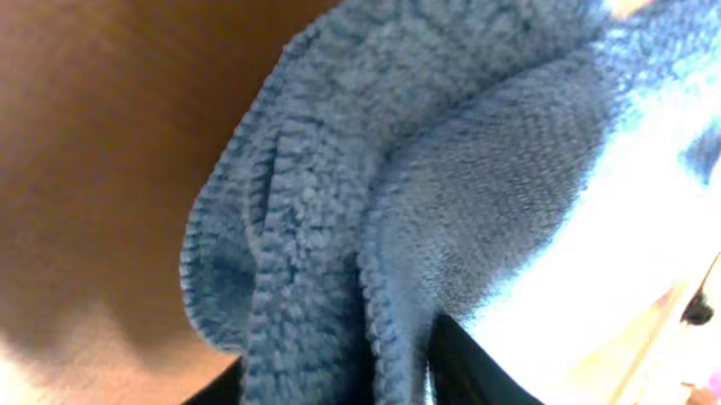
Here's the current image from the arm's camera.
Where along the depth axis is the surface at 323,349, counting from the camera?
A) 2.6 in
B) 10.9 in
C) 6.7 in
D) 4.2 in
A) 2.6 in
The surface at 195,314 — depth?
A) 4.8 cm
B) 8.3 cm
B) 8.3 cm
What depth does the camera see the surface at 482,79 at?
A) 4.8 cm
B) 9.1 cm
B) 9.1 cm
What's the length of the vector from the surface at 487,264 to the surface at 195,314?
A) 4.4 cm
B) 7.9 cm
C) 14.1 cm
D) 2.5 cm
B) 7.9 cm
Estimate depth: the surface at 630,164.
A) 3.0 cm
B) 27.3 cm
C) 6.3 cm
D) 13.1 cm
D) 13.1 cm
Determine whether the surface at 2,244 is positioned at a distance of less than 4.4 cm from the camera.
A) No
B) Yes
A) No
